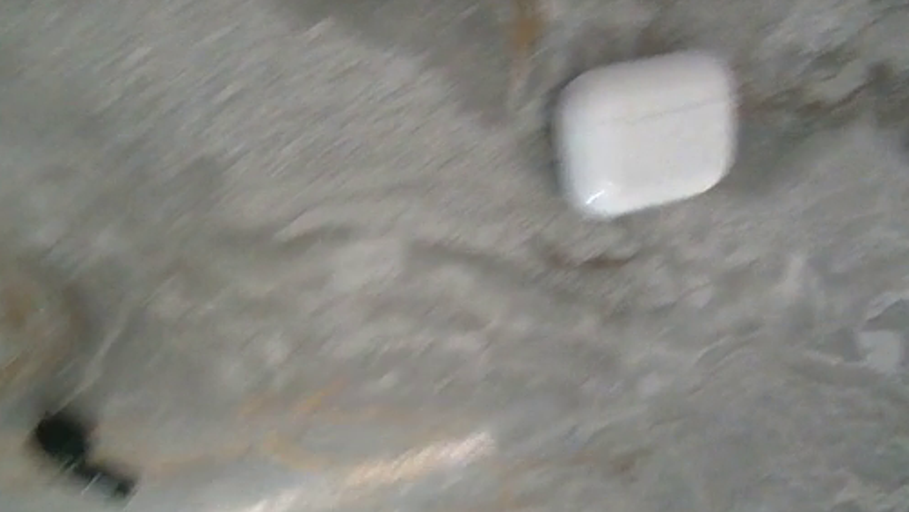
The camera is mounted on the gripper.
(1) Is the width of the white charging case at x=646, y=131 over 8cm?
A. Yes
B. No
Solution: B.
(2) To reach the white charging case at x=646, y=131, which way would the black earbud need to slide across the image, right or left?
A. right
B. left
Solution: A.
(3) Determine whether the white charging case at x=646, y=131 is down or up from the black earbud in the image.
A. down
B. up
Solution: B.
